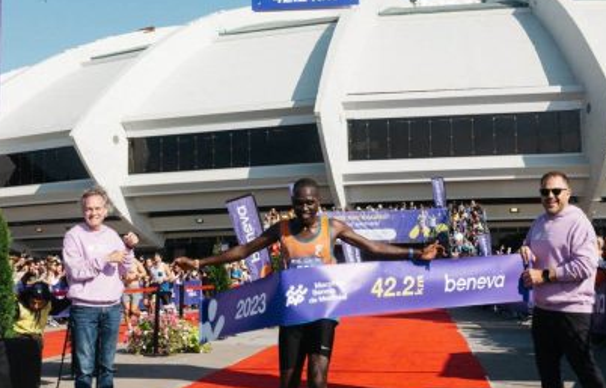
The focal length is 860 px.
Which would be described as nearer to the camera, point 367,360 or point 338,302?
point 338,302

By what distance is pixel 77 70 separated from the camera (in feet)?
202

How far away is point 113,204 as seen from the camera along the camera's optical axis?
48.9 meters

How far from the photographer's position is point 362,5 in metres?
53.1

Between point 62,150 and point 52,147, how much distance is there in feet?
2.05

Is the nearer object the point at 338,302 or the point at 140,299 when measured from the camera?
the point at 338,302

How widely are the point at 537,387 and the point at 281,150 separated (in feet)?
127

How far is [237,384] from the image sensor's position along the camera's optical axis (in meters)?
10.3

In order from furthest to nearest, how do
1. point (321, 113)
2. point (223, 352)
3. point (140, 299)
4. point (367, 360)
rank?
point (321, 113)
point (140, 299)
point (223, 352)
point (367, 360)

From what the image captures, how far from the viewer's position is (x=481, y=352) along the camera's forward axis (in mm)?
13573

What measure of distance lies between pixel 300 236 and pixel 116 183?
146ft

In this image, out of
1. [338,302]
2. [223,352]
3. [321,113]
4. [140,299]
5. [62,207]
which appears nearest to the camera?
[338,302]

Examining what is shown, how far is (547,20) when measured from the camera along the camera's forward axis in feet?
167

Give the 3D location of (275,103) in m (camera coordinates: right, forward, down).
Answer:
(-1.51, 46.73, -4.91)

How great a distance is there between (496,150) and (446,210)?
2158cm

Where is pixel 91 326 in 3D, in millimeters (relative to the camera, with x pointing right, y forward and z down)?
(-1705, 6962, 1066)

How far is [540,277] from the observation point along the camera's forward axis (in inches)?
241

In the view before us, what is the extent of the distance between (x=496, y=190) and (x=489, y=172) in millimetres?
1673

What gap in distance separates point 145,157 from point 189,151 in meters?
2.84

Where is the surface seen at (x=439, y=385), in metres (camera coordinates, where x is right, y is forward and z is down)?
(1.52, 9.75, 2.13)

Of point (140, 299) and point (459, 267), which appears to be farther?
point (140, 299)

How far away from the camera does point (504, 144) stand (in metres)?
45.4

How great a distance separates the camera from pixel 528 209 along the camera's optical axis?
4742 cm
